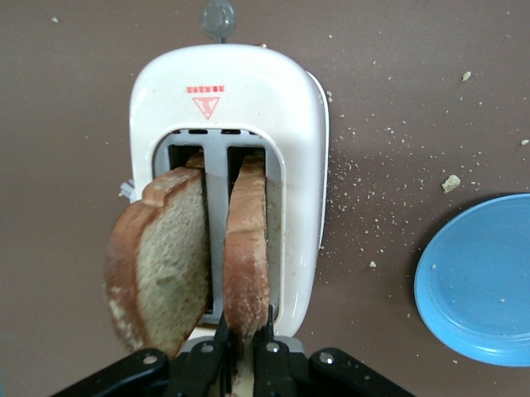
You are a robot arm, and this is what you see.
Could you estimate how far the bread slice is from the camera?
131 mm
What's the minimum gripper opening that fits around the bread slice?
18 mm
